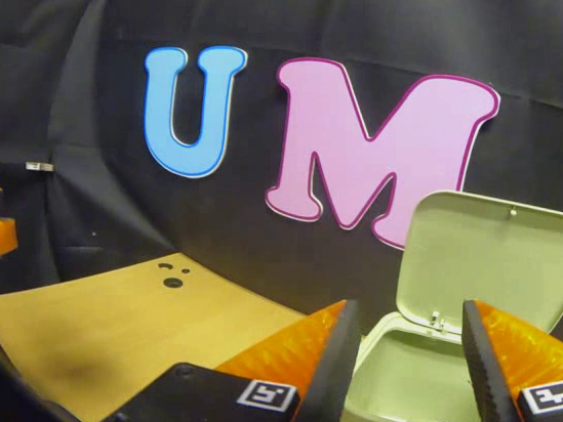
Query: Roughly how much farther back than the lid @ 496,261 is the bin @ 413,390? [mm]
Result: 125mm
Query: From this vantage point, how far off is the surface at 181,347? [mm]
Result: 596mm
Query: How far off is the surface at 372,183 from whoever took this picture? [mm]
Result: 476mm
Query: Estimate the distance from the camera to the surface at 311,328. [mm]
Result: 133mm
